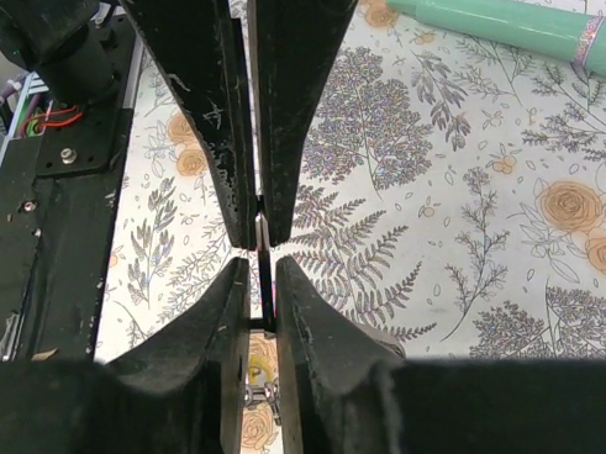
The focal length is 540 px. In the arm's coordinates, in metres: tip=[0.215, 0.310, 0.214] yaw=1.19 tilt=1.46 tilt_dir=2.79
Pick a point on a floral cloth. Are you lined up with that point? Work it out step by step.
Floral cloth: pixel (541, 211)
Going straight down, the gripper lands at: (261, 267)
Offset right in the picture: about 0.148 m
Offset up in the picture: about 0.126 m
Picture right, in the arm's axes = (cos(yaw), sin(yaw)) = (cos(1.19), sin(1.19)) = (0.372, 0.928)
Picture up, in the arm's axes = (-sin(yaw), cos(yaw)) = (-0.928, 0.372)
Move = offset right * picture right + offset up * picture up = 0.148 * (0.372, 0.928) + 0.126 * (-0.928, 0.372) = (-0.062, 0.184) m
Goal = tip + move = (0.215, 0.310) + (-0.062, 0.184) = (0.153, 0.494) m
Length of the move = sqrt((-0.062)^2 + 0.184^2) = 0.194 m
Lined up (within 0.02 m)? 0.194 >= 0.02, so no
